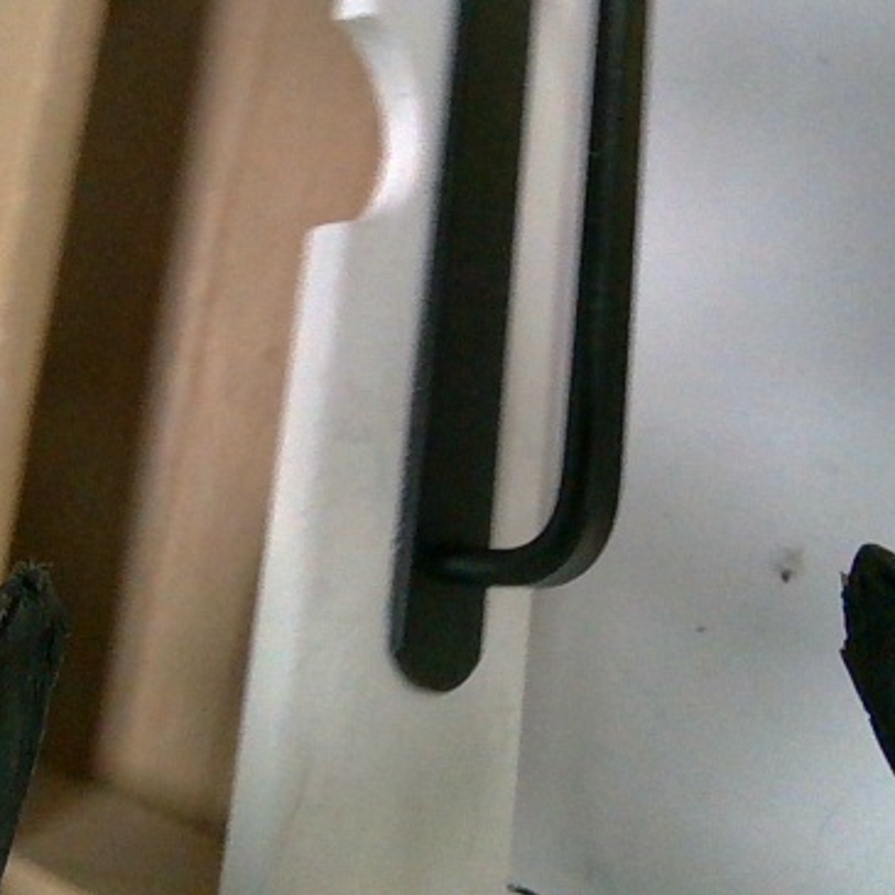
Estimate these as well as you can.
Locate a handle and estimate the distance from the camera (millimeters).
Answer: (604, 167), 179 millimetres
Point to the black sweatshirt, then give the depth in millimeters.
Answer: Not in view
